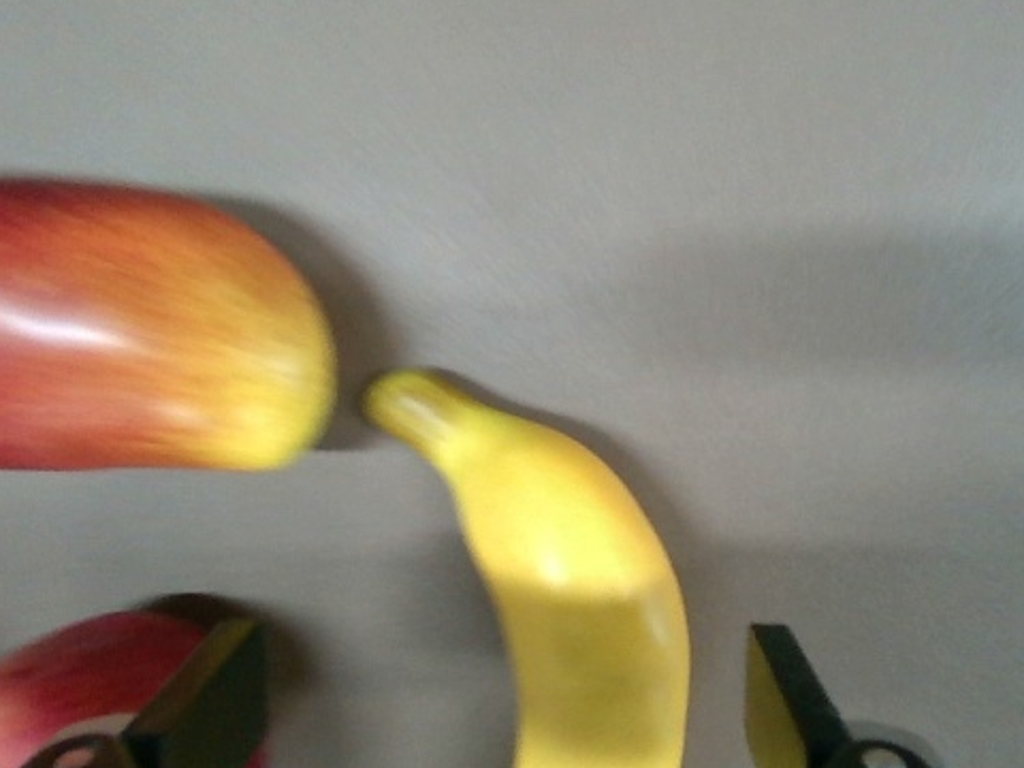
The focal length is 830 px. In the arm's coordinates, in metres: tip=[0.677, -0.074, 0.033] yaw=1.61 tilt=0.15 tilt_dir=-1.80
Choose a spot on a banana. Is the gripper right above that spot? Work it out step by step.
Banana: pixel (583, 624)
Going straight down, the gripper lands at: (511, 656)
Error right in the image ≈ 0.015 m
Error up in the image ≈ 0.008 m
Image right, in the arm's axes = (cos(yaw), sin(yaw)) = (cos(1.61), sin(1.61)) = (-0.039, 0.999)
Image up, in the arm's axes = (-sin(yaw), cos(yaw)) = (-0.999, -0.039)
Move = error right * image right + error up * image up = 0.015 * (-0.039, 0.999) + 0.008 * (-0.999, -0.039) = (-0.009, 0.015) m
New position = tip + move = (0.677, -0.074) + (-0.009, 0.015) = (0.668, -0.059) m
Distance to move = sqrt((-0.009)^2 + 0.015^2) = 0.017 m
Lined up (within 0.02 m)? 0.017 < 0.02, so yes
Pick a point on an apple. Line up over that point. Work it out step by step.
Apple: pixel (50, 722)
Going straight down, the gripper lands at: (511, 656)
Error right in the image ≈ -0.089 m
Error up in the image ≈ -0.009 m
Image right, in the arm's axes = (cos(yaw), sin(yaw)) = (cos(1.61), sin(1.61)) = (-0.039, 0.999)
Image up, in the arm's axes = (-sin(yaw), cos(yaw)) = (-0.999, -0.039)
Move = error right * image right + error up * image up = -0.089 * (-0.039, 0.999) + (-0.009) * (-0.999, -0.039) = (0.012, -0.089) m
New position = tip + move = (0.677, -0.074) + (0.012, -0.089) = (0.689, -0.163) m
Distance to move = sqrt(0.012^2 + (-0.089)^2) = 0.090 m
Lined up before moving (within 0.02 m)? 0.090 >= 0.02, so no
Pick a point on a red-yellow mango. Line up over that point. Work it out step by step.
Red-yellow mango: pixel (92, 327)
Going straight down, the gripper lands at: (511, 656)
Error right in the image ≈ -0.075 m
Error up in the image ≈ 0.070 m
Image right, in the arm's axes = (cos(yaw), sin(yaw)) = (cos(1.61), sin(1.61)) = (-0.039, 0.999)
Image up, in the arm's axes = (-sin(yaw), cos(yaw)) = (-0.999, -0.039)
Move = error right * image right + error up * image up = -0.075 * (-0.039, 0.999) + 0.070 * (-0.999, -0.039) = (-0.067, -0.078) m
New position = tip + move = (0.677, -0.074) + (-0.067, -0.078) = (0.610, -0.152) m
Distance to move = sqrt((-0.067)^2 + (-0.078)^2) = 0.103 m
Lined up before moving (within 0.02 m)? 0.103 >= 0.02, so no
